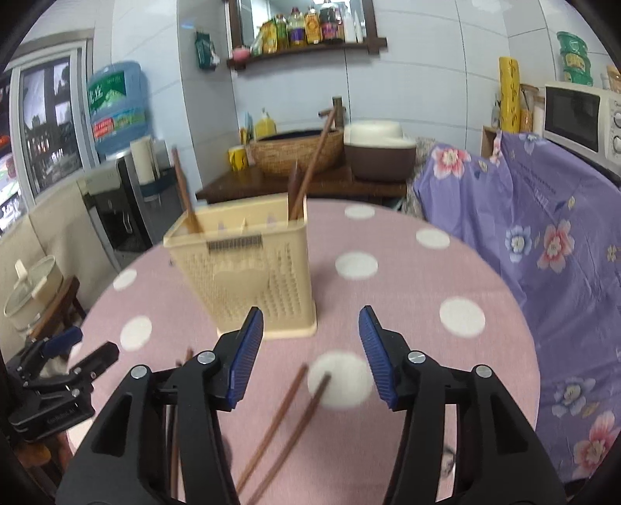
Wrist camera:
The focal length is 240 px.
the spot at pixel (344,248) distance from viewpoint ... 43.6 centimeters.
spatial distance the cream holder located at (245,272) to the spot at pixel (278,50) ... 109.3 centimeters.
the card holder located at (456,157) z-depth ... No card holder in view.
